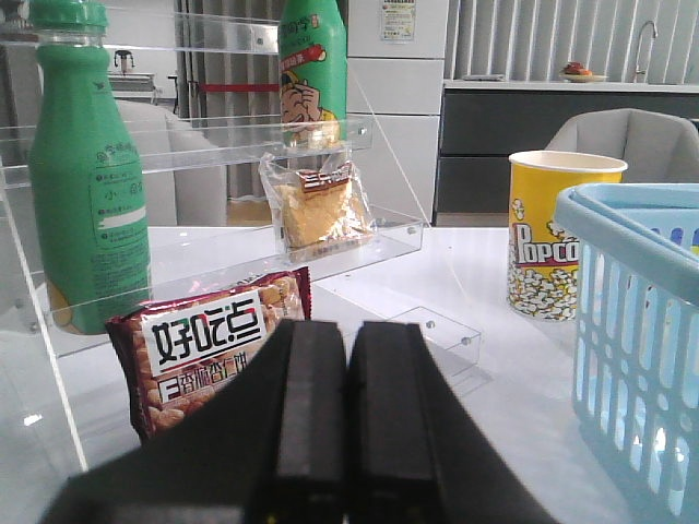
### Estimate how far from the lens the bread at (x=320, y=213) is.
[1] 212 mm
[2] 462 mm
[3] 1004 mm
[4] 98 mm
2

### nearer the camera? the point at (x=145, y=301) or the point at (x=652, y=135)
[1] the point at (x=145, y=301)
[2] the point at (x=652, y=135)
1

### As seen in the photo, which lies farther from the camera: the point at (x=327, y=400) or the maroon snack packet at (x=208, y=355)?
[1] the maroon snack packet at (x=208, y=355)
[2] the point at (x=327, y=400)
1

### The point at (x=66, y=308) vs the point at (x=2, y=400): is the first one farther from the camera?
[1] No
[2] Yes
1

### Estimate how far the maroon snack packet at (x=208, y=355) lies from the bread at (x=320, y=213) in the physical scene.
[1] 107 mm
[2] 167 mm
2

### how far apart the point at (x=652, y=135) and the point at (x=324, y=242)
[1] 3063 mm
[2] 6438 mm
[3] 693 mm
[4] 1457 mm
4

